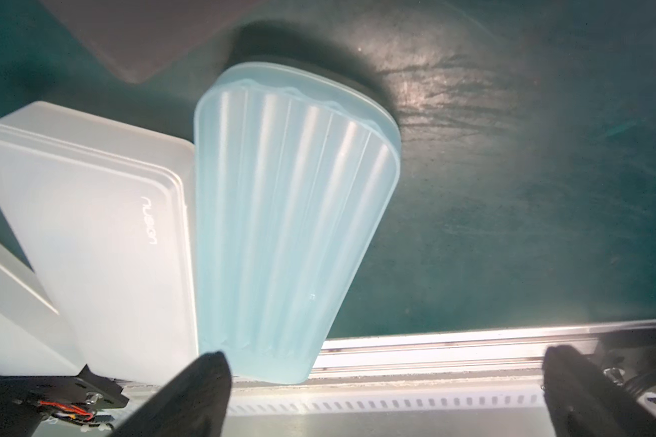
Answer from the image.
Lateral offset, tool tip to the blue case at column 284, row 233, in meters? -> left: 0.04 m
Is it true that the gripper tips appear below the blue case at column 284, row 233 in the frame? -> yes
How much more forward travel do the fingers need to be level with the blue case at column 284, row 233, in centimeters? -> approx. 6 cm
